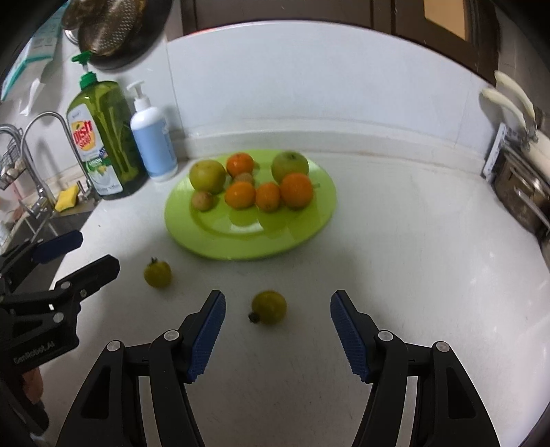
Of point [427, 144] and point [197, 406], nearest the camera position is point [197, 406].
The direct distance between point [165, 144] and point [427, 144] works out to 495 millimeters.
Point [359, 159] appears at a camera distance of 353 millimeters.
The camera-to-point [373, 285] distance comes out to 186 millimeters.
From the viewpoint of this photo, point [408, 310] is 164 millimeters away.
